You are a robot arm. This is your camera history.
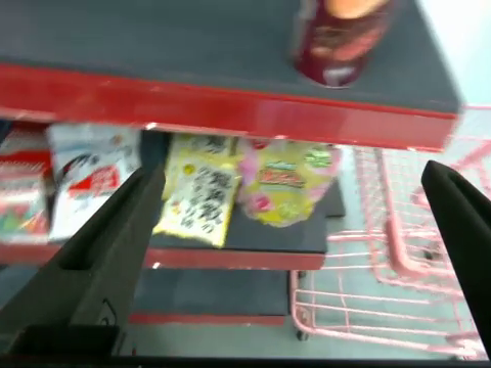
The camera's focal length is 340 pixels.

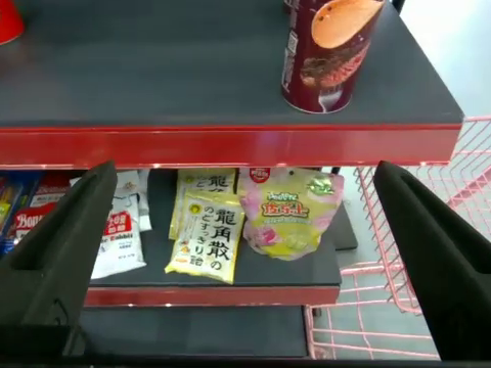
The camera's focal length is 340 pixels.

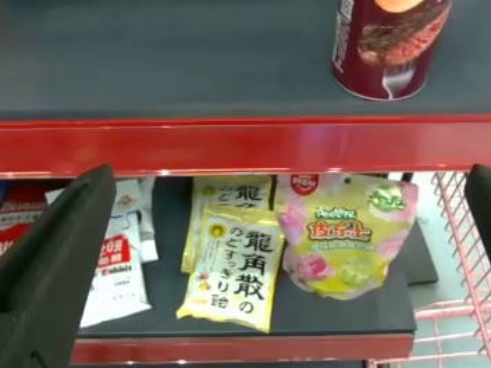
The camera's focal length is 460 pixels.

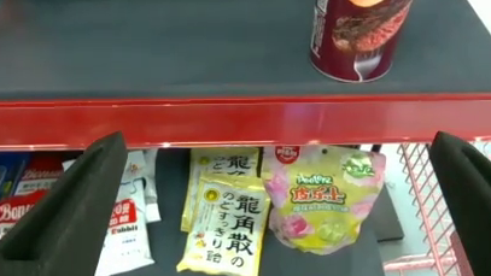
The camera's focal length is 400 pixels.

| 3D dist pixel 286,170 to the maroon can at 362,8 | 339 millimeters |
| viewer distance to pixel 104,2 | 404 millimeters |
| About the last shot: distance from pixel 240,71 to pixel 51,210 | 245 millimeters |
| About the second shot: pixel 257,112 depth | 306 millimeters |
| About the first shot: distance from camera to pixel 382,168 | 531 millimeters |
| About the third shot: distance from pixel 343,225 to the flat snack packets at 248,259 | 170 millimeters |
